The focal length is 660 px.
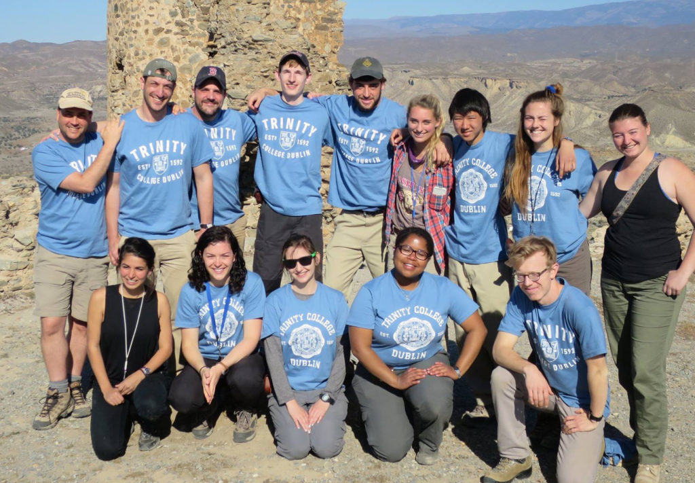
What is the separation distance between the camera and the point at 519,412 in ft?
13.6

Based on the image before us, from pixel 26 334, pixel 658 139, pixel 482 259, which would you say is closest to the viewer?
pixel 482 259

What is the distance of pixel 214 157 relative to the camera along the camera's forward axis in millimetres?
5297

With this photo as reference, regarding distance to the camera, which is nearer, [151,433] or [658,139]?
[151,433]

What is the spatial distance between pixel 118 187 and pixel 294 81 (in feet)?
5.06

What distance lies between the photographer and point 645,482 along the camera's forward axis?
13.3 ft

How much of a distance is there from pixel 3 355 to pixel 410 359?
13.0 feet

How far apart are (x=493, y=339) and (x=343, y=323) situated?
3.63ft

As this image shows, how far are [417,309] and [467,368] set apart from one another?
53cm

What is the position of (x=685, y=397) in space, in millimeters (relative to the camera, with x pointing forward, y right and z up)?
(5441, 2781, -1283)

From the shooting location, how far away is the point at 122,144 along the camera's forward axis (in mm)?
4672

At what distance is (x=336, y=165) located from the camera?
5.30 meters

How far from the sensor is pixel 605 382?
3.84 metres

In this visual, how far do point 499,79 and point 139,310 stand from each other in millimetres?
63594

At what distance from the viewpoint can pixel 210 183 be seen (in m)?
5.04

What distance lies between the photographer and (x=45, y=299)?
4.73 metres

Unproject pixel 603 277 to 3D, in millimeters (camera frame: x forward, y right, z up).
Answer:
(4320, 1668, -235)

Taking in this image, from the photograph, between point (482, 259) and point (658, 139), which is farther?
point (658, 139)

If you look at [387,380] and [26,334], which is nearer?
[387,380]

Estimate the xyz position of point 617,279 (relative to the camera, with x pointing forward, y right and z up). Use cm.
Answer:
(421, 172, -24)

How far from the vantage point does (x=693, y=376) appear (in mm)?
5883

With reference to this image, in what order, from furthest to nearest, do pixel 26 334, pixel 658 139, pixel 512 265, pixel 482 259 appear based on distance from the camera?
pixel 658 139
pixel 26 334
pixel 482 259
pixel 512 265

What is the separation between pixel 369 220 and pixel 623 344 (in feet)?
6.67
